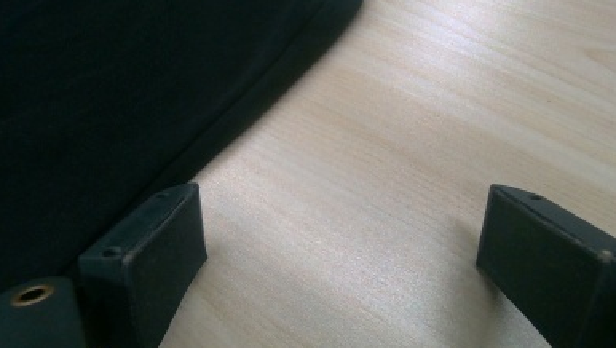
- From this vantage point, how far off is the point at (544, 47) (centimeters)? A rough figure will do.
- 15 cm, roughly.
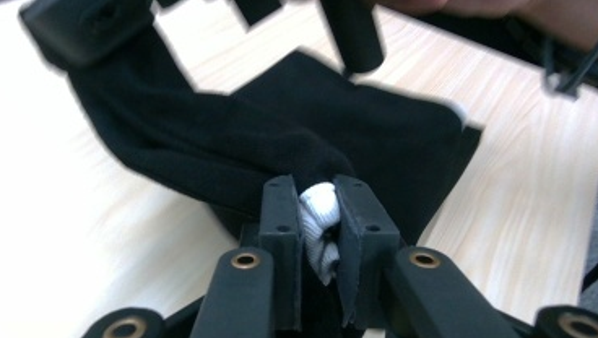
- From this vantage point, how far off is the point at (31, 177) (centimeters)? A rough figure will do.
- 24 cm, roughly.
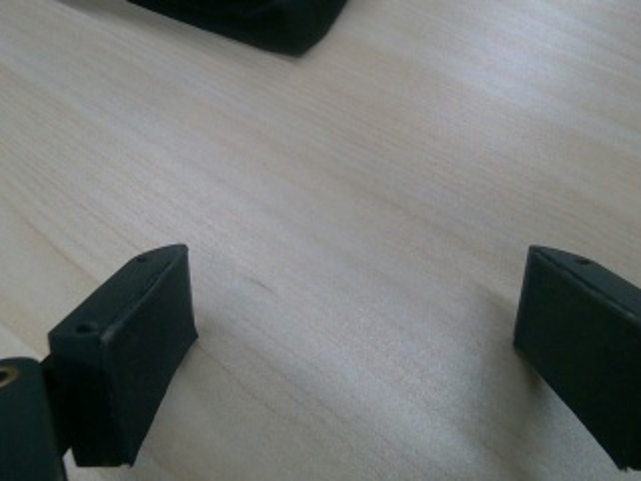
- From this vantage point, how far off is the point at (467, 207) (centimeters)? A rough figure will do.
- 13 cm, roughly.
